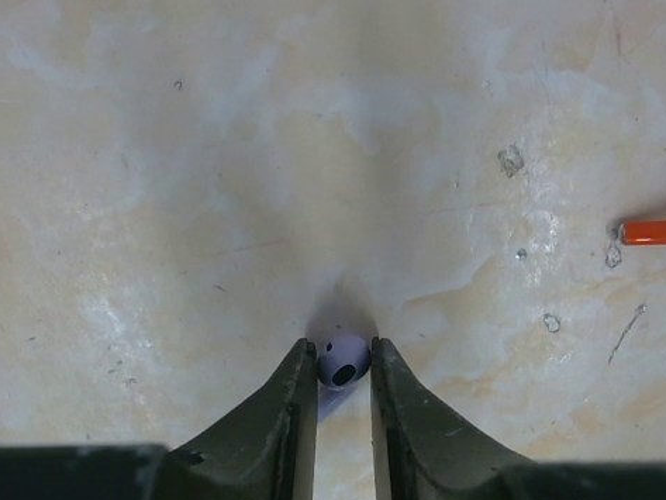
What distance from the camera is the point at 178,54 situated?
13.1 cm

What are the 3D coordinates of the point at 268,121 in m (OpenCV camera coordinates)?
(-0.016, -0.031, 0.135)

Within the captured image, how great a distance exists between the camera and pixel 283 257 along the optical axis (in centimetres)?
14.4

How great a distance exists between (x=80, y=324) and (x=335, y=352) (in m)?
0.069

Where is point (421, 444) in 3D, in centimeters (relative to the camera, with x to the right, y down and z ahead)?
(1.3, 2.8, 7.8)

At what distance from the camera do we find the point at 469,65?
133mm

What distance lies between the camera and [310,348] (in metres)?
0.138

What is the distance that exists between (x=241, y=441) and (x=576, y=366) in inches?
4.39

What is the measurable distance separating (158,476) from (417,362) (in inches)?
4.97

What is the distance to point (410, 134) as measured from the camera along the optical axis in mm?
137

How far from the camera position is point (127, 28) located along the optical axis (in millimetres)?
130

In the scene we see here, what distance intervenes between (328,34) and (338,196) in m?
0.038

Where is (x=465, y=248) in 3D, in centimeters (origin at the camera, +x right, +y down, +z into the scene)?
(3.5, 0.0, 14.4)

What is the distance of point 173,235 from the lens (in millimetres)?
142

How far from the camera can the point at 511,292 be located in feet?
0.485

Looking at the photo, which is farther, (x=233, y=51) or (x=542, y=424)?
(x=542, y=424)

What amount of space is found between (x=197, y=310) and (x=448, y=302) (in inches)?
2.66

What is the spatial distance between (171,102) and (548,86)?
0.298 ft

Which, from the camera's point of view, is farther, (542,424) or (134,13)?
(542,424)

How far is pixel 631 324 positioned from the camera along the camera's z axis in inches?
5.94
